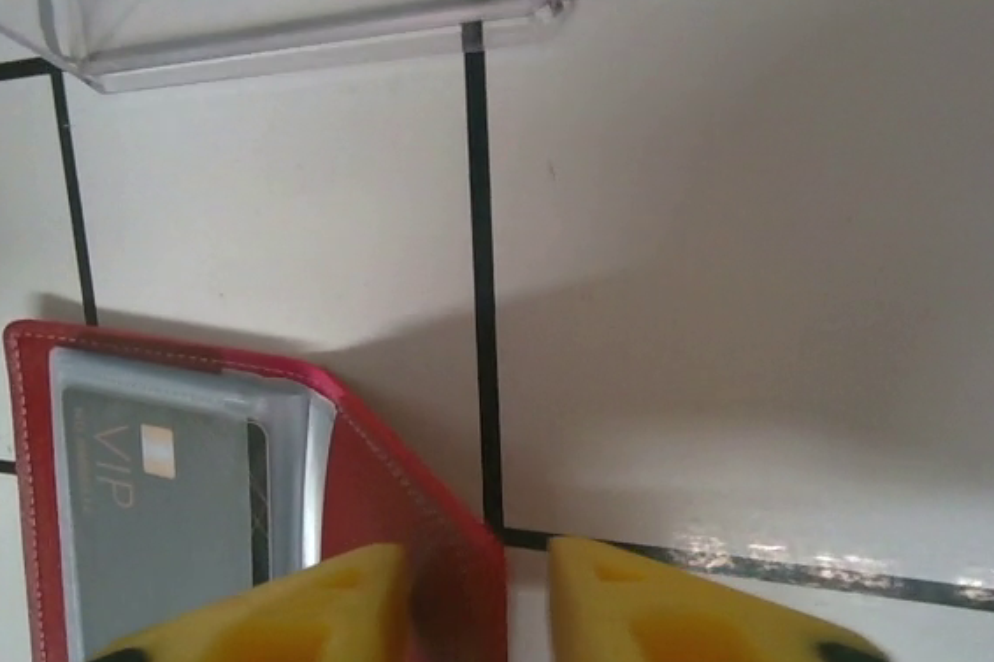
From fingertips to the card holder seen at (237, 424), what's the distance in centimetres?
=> 6.5 cm
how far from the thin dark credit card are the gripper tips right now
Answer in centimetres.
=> 8.5 cm
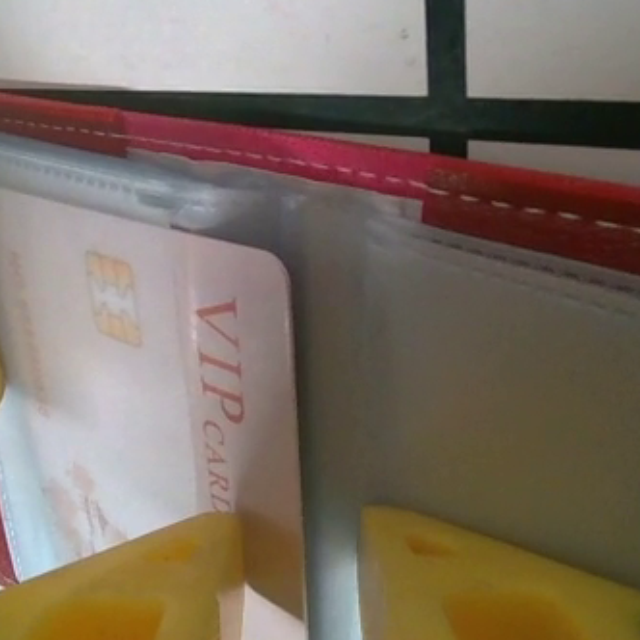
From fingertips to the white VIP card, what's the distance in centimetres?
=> 3.3 cm
